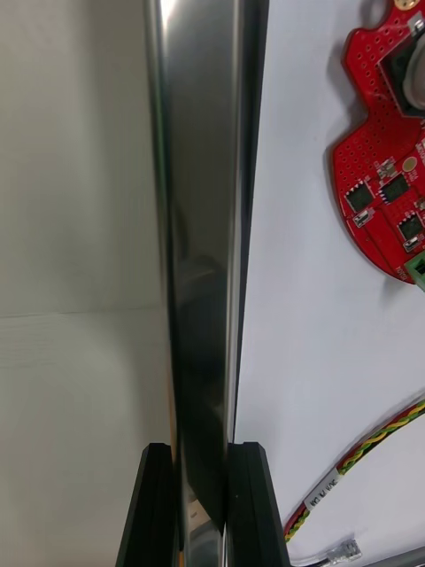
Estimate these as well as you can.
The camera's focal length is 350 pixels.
Prompt: Does the red circuit board @ [380, 195] or point [49, 116] sit farther from the camera? Format: JSON
Response: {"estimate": "red circuit board @ [380, 195]"}

Prompt: How far back from the lens is point [326, 151]? [inches] No need to be exact. Format: JSON
Response: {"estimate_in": 4}

Prompt: Tell me how far into the scene point [81, 152] sits, measured from the camera. [inches] No need to be exact. Format: JSON
Response: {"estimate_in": 3}

Prompt: Depth to point [328, 194], please. [inches] No need to be exact. Format: JSON
Response: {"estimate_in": 4}

Prompt: Out of point [328, 155] and point [71, 437], which is closer in? Format: JSON
Response: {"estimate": "point [328, 155]"}

Prompt: Estimate the true distance between the red circuit board @ [380, 195] and point [326, 151]. [inches] No need to be exact. Format: JSON
Response: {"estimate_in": 1}

